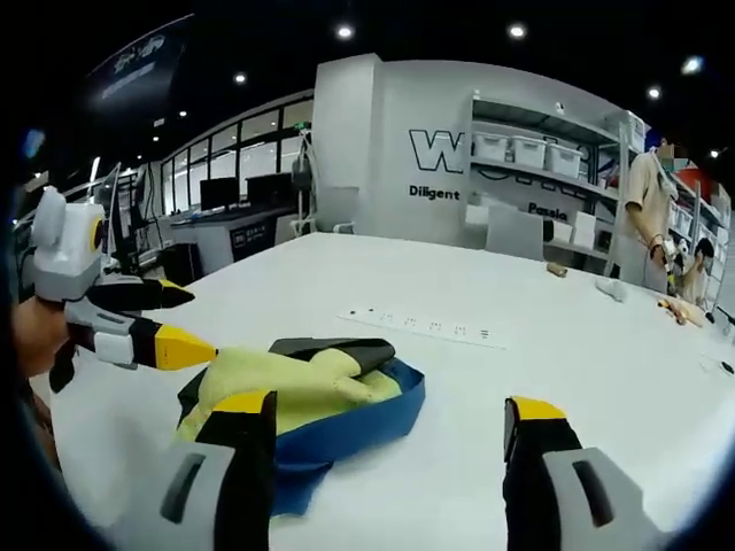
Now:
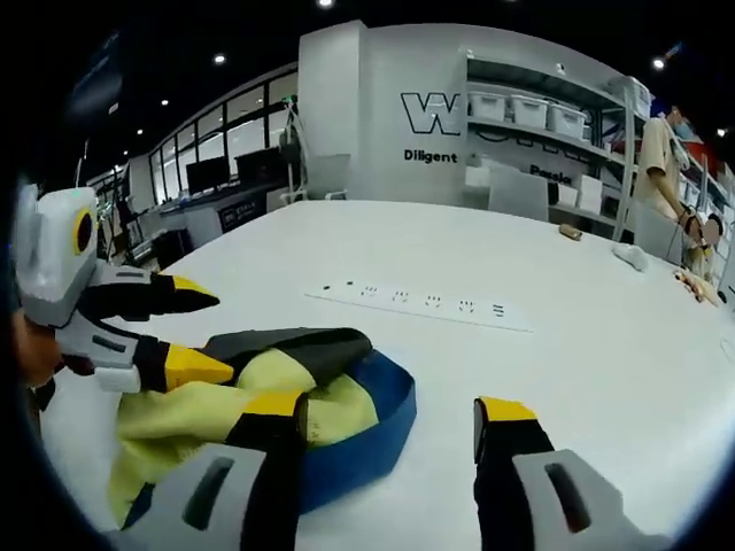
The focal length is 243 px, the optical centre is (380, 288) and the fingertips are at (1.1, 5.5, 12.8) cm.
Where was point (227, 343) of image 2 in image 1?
[291, 344]
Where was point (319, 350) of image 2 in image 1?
[365, 350]
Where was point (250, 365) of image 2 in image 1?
[316, 357]
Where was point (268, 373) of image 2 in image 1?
[332, 362]
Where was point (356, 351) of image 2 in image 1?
[386, 354]
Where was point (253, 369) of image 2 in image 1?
[318, 359]
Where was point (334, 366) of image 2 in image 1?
[373, 362]
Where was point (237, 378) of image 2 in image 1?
[308, 362]
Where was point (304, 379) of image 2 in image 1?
[353, 368]
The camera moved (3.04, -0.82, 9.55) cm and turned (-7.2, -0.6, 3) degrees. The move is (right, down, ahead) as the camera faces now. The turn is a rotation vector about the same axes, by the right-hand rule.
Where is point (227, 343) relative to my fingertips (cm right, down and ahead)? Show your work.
In image 1: (291, 344)
Lens distortion: too large to triangulate
Depth by eye ≈ 15.9 cm
Right of the camera ≈ -11.9 cm
Down from the camera ≈ 4.4 cm
Offset = (right, down, depth) − fingertips = (-11.9, 4.4, 15.9) − (1.1, 5.5, 12.8) = (-13.0, -1.1, 3.1) cm
Between the fingers? no
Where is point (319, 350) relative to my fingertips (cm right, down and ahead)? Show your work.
In image 1: (365, 350)
Lens distortion: small
Without the rotation = (365, 350) rotated by (7.2, 0.6, -3) degrees = (370, 319)
Disparity in x = 370 − 319 = 51 px
Pixels from centre = 370 − 380 = -10 px
Depth = (focal length × move right − pixels from centre × move ahead) / disparity = (243 × 3.04 − (-10) × 9.55) / 51 = (738.72 − (-95.5)) / 51 = 834.22 / 51 = 16.4 cm
Right of the camera ≈ -4.3 cm
Down from the camera ≈ 4.4 cm
Offset = (right, down, depth) − fingertips = (-4.3, 4.4, 16.4) − (1.1, 5.5, 12.8) = (-5.4, -1.1, 3.6) cm
Between the fingers? no
